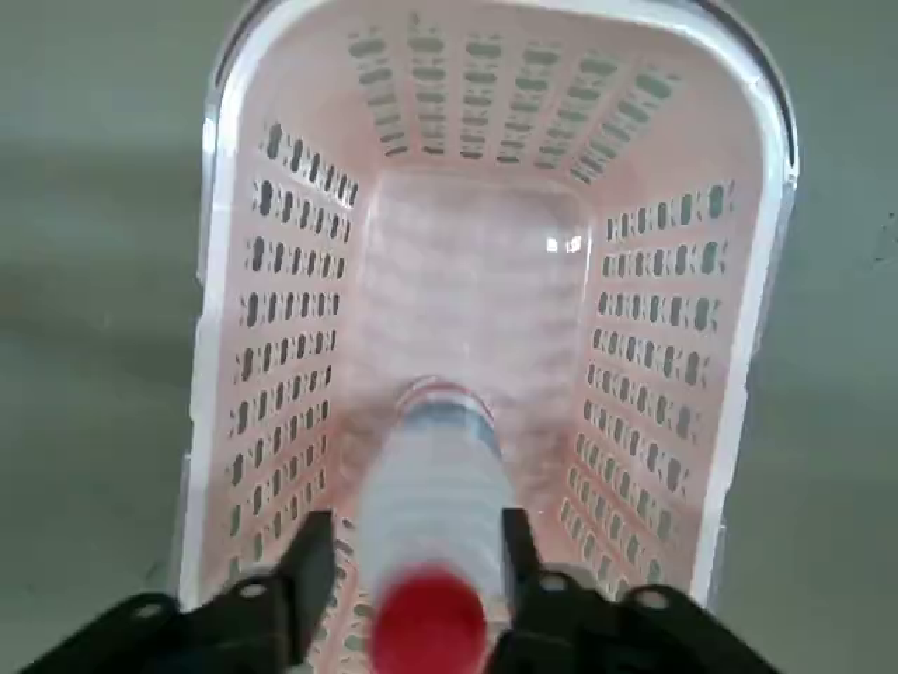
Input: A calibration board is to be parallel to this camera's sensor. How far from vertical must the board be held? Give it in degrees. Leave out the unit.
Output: 85
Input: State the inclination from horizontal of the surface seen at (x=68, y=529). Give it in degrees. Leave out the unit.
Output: 0
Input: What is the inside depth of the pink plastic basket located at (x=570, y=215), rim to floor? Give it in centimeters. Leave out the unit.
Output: 18.2
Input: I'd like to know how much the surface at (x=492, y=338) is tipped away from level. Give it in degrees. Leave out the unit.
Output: 1
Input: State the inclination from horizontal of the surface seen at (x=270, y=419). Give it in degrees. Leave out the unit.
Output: 88
